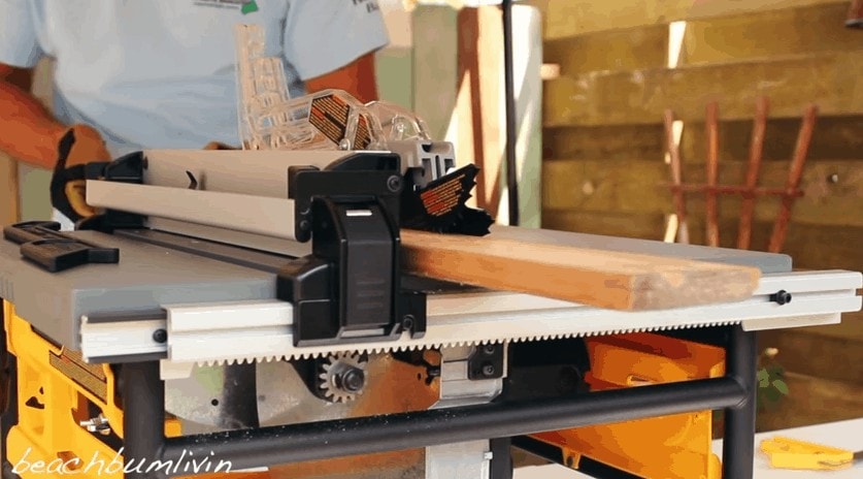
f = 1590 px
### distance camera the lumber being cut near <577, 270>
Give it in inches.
I'd say 61.8 inches.

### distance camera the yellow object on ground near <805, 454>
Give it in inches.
I'd say 82.5 inches.

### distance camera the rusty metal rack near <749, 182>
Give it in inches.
I'd say 126.8 inches.

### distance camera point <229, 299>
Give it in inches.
I'd say 65.2 inches.

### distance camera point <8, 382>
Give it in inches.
I'd say 81.4 inches.

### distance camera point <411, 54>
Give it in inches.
I'd say 137.8 inches.

